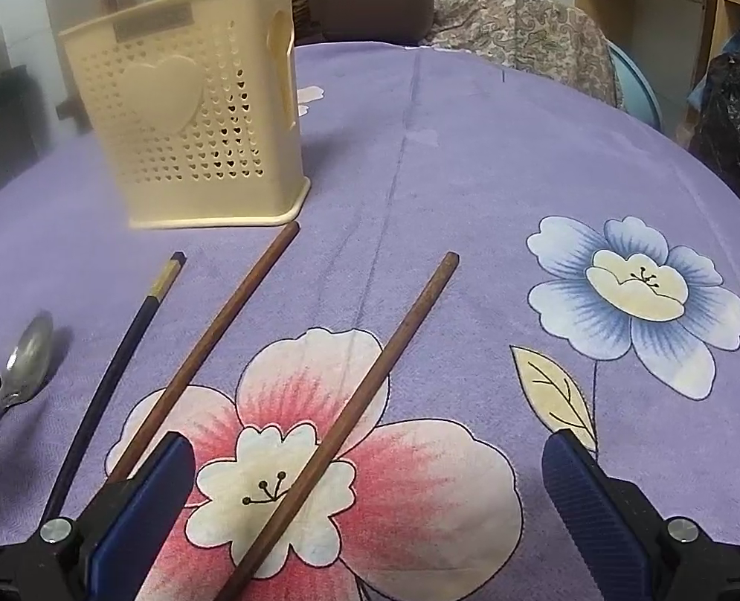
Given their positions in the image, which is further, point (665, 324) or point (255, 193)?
point (255, 193)

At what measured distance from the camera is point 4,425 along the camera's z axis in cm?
17.5

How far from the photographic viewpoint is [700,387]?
17.2 centimetres

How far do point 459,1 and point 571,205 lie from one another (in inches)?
28.64

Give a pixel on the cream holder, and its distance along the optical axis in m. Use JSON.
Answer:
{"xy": [188, 125], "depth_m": 0.241}

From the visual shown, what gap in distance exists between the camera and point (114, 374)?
0.196m

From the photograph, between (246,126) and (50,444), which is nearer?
(50,444)

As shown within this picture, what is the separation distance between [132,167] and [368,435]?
23.0 cm

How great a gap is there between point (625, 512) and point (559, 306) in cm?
15.7

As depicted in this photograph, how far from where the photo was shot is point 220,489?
0.514 ft

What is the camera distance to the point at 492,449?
0.537ft

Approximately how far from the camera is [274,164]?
0.260m

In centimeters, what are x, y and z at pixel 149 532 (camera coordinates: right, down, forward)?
(-4.6, 4.9, 7.9)

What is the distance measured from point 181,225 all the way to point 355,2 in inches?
23.50

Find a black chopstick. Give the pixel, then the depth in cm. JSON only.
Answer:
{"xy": [120, 356], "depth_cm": 20.3}

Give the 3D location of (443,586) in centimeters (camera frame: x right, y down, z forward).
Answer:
(2.4, 9.2, 12.6)

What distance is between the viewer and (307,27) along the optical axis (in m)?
0.864

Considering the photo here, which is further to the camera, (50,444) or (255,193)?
(255,193)

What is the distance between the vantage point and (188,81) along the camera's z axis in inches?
8.68
